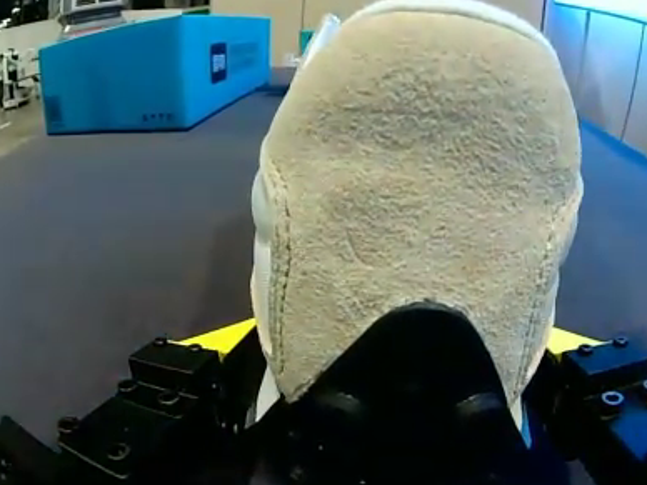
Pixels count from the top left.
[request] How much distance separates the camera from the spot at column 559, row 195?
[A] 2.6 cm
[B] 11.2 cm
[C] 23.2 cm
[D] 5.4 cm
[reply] D
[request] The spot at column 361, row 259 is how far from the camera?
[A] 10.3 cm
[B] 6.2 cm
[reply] B
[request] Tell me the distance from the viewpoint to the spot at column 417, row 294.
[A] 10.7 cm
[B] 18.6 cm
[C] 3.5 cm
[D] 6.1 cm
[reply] D
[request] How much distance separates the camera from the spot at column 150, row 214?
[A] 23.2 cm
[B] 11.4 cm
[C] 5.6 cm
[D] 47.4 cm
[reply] A
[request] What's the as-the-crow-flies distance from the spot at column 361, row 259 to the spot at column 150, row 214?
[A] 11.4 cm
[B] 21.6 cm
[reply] B
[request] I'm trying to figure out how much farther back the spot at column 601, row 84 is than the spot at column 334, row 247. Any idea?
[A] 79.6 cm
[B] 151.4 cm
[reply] B
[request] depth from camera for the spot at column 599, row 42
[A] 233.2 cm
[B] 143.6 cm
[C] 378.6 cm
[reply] B
